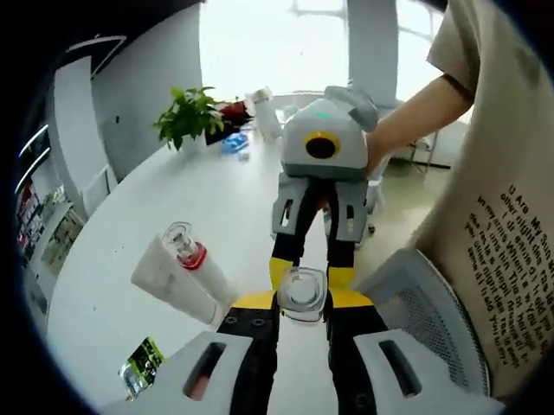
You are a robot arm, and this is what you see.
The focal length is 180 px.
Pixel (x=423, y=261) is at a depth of 15.7 centimetres.
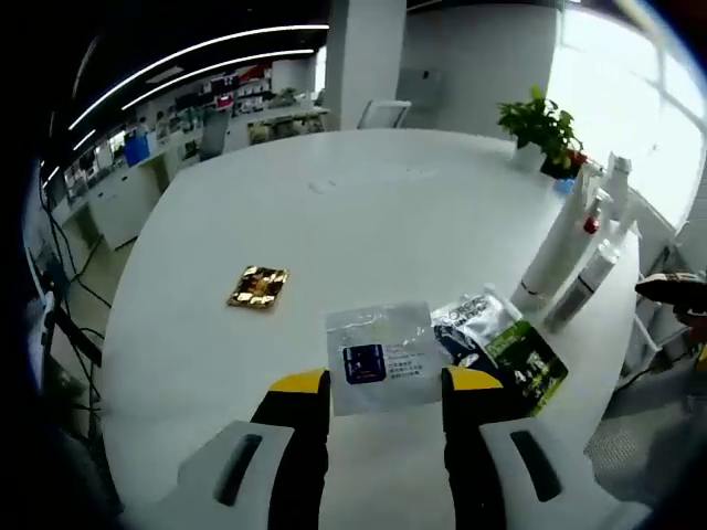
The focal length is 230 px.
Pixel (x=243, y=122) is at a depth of 153.2 centimetres.
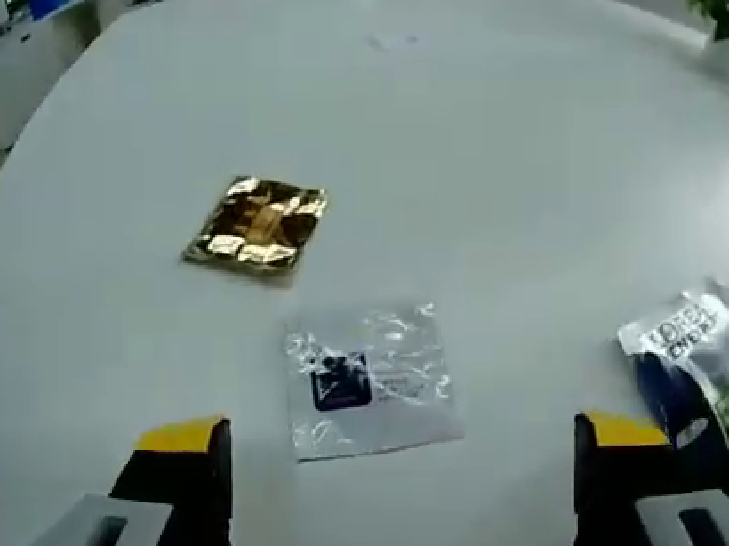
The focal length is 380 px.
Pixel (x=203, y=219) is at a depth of 19.6 centimetres.
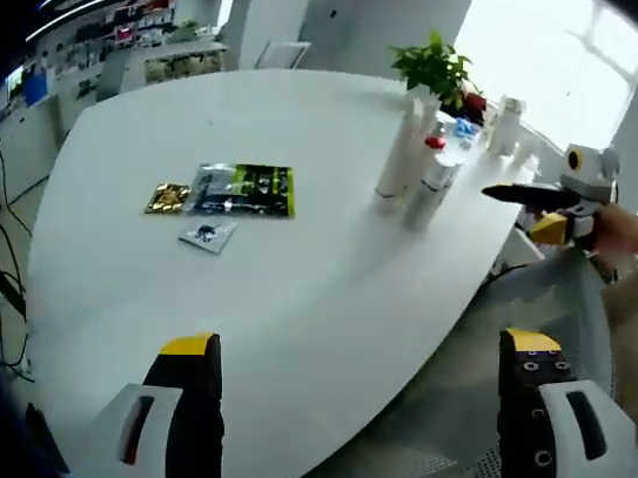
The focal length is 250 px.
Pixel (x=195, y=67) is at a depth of 271.4 centimetres.
